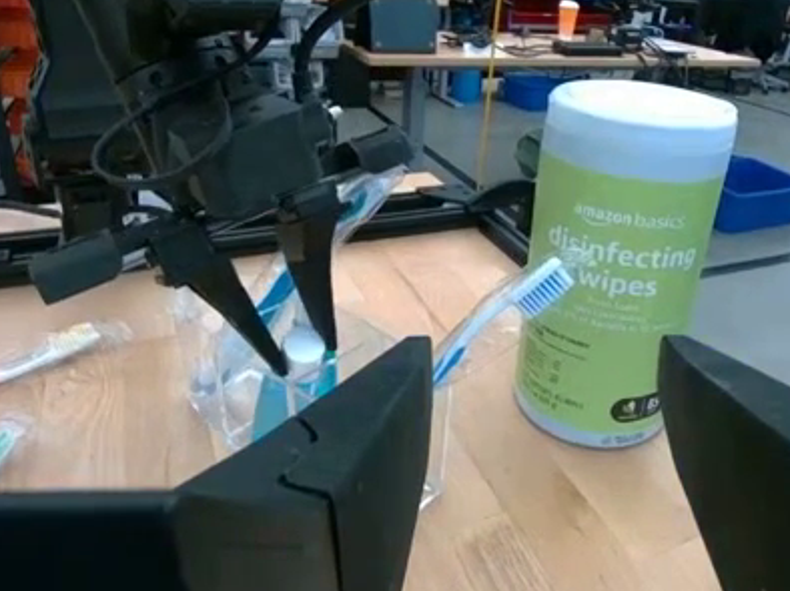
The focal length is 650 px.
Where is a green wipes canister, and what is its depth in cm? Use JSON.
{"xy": [636, 143], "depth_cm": 32.7}
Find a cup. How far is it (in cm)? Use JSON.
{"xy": [570, 9], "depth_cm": 282.8}
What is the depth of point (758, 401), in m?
0.079
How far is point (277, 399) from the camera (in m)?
0.343
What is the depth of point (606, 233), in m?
0.348
